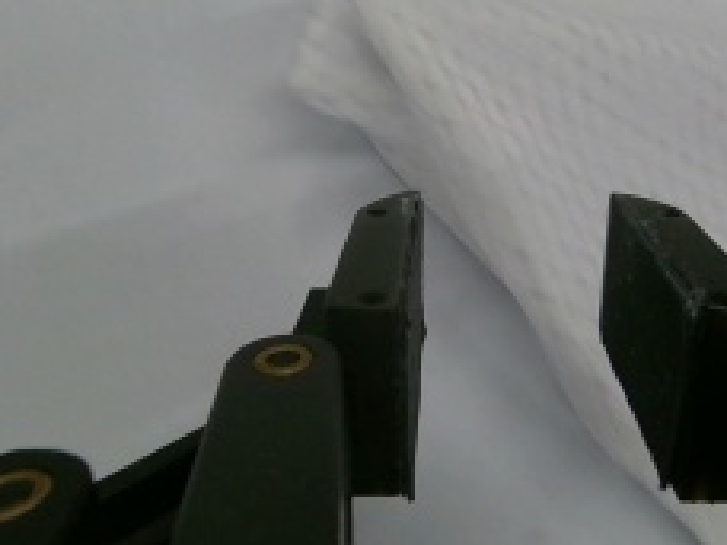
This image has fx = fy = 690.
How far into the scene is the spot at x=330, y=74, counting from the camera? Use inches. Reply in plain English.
I'd say 6.7 inches.
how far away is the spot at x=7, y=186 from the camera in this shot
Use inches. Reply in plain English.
That's 5.8 inches.
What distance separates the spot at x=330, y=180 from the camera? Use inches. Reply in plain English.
I'd estimate 6.4 inches.
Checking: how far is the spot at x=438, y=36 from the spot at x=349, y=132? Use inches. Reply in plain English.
I'd say 1.4 inches.
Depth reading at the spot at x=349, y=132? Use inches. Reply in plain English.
That's 6.6 inches.
